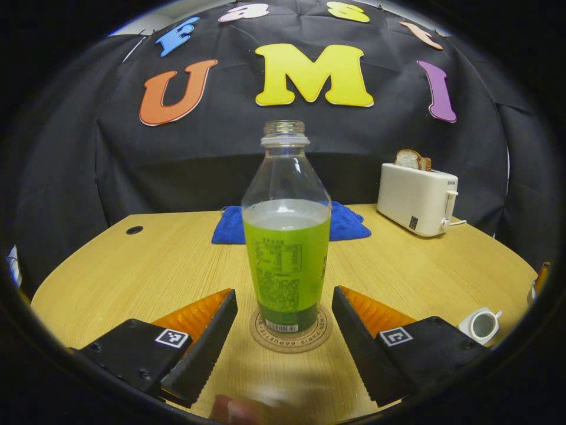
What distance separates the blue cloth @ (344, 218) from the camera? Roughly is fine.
405 mm.
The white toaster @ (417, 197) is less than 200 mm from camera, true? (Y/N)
N.
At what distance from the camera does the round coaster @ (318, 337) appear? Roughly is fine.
137 mm.
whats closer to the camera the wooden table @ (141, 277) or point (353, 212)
The wooden table @ (141, 277).
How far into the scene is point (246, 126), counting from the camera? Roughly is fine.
432 mm.
